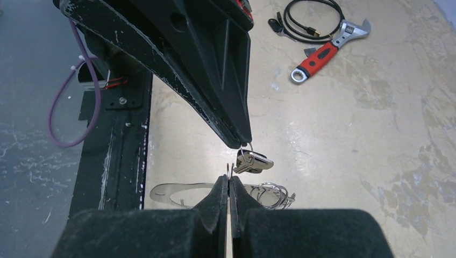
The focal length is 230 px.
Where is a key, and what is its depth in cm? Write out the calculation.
Location: (257, 163)
Endpoints: (236, 161), (272, 161)
Size in the image = 272 − 236 = 36 px
Actual size ≈ 2.5 cm
Depth = focal length × actual size / size in the image = 230 × 2.5 / 36 = 16.0 cm
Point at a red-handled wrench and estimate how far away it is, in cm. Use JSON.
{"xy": [354, 31], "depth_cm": 52.5}
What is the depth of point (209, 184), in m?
0.390
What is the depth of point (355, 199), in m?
0.380
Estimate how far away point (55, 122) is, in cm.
42.9
